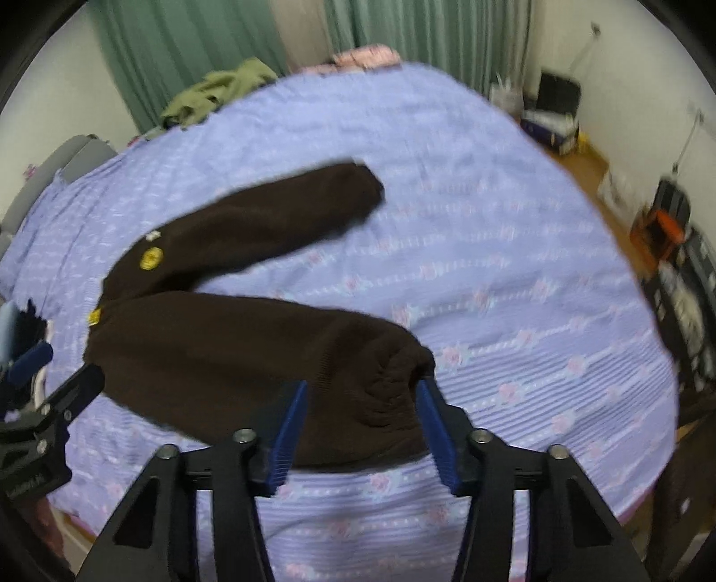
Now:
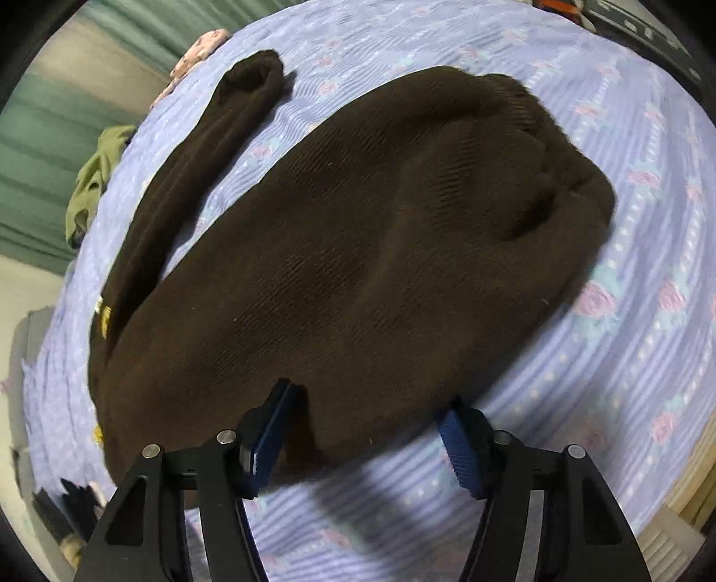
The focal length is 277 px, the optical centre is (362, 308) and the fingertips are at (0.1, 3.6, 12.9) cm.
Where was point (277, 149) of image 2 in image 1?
[323, 267]
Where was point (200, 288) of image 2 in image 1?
[221, 331]
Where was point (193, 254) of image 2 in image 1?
[231, 305]
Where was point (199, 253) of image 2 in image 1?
[234, 309]
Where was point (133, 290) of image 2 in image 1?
[187, 273]
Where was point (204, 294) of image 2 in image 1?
[220, 336]
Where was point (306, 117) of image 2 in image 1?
[355, 261]
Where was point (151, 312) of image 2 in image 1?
[185, 310]
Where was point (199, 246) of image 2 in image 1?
[238, 303]
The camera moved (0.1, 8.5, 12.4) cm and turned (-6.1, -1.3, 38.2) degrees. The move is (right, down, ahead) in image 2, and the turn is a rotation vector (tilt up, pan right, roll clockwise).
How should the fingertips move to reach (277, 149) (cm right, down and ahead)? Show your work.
In image 1: (323, 267)
Lens distortion: too large to triangulate
Estimated depth ≈ 18.2 cm
Right of the camera ≈ -6.6 cm
Down from the camera ≈ -12.4 cm
Offset = (right, down, depth) − fingertips = (-6.6, -12.4, 18.2) − (0.1, 3.6, 12.9) = (-6.7, -16.0, 5.3) cm
Would closing now pinch that exact spot? no
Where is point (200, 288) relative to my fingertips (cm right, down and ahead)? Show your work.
In image 1: (221, 331)
Lens distortion: too large to triangulate
Estimated depth ≈ 13.8 cm
Right of the camera ≈ -9.2 cm
Down from the camera ≈ -1.2 cm
Offset = (right, down, depth) − fingertips = (-9.2, -1.2, 13.8) − (0.1, 3.6, 12.9) = (-9.3, -4.8, 0.9) cm
Would closing now pinch that exact spot? no
